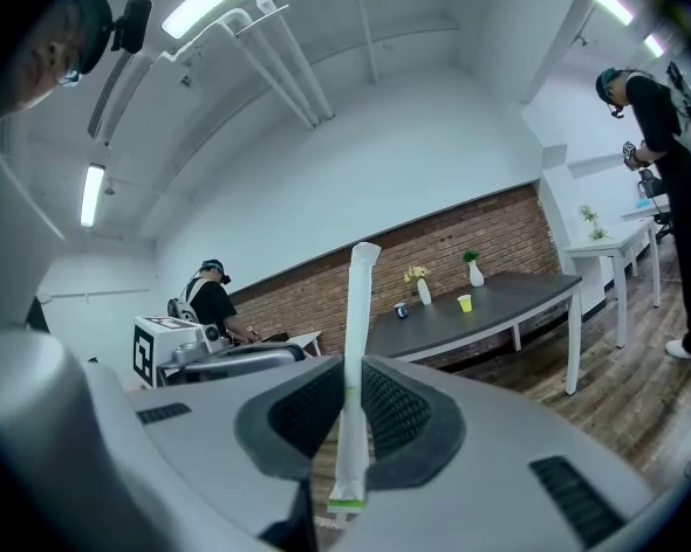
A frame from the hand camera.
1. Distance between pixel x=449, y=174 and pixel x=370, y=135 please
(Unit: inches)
31.7 in.
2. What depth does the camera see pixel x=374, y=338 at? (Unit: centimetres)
100.7 cm.
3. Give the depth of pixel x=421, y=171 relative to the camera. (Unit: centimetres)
127.2 cm.
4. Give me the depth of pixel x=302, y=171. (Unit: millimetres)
1561 mm.
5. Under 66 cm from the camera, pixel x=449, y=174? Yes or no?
No.
